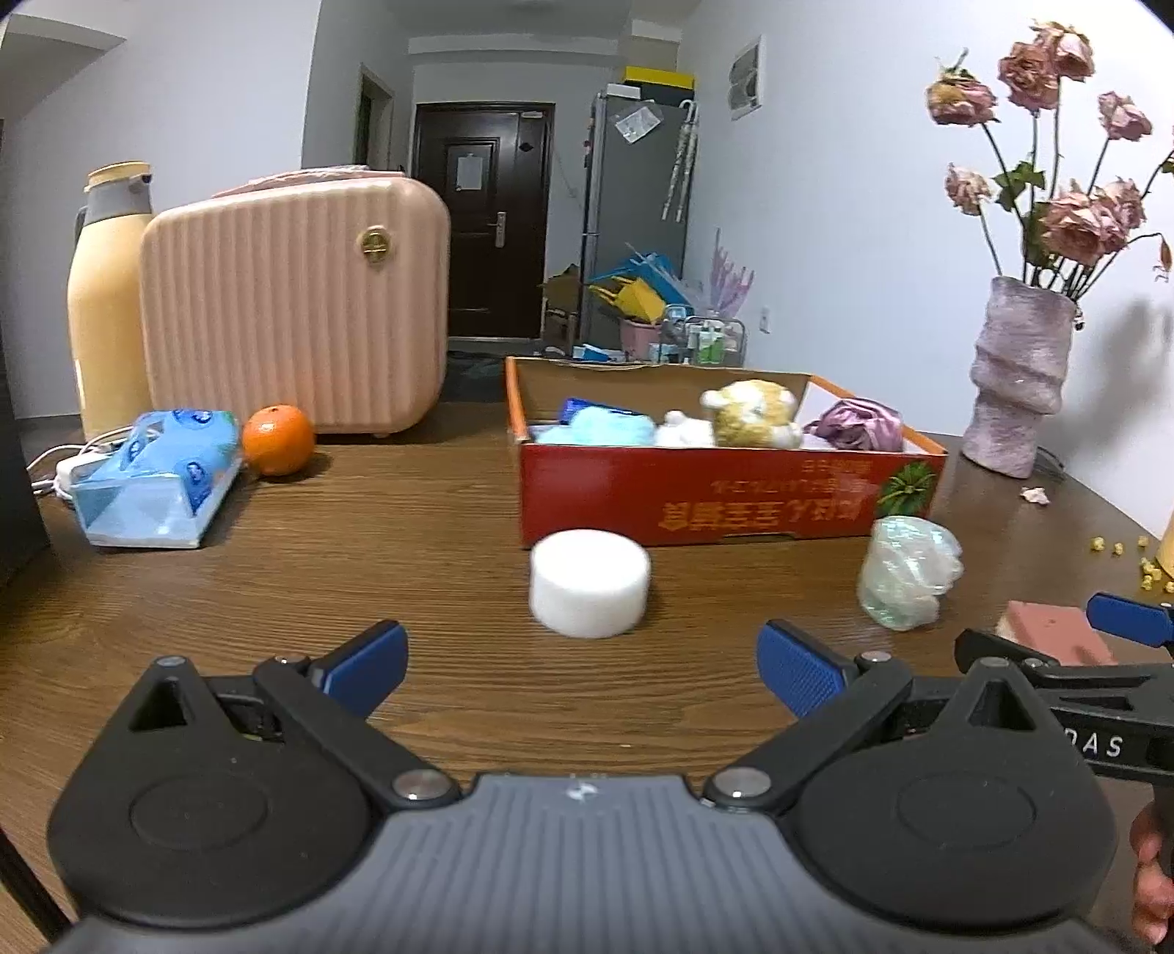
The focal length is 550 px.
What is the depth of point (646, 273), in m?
2.52
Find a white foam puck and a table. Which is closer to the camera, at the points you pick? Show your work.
White foam puck: pixel (589, 582), depth ~ 26.2 cm
Table: pixel (367, 573), depth ~ 30.3 cm
Compare the depths: 26.2 < 30.3
Closer: white foam puck
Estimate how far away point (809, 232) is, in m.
1.48
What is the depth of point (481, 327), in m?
4.69
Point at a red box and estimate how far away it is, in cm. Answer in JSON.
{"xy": [727, 507], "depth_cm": 34.5}
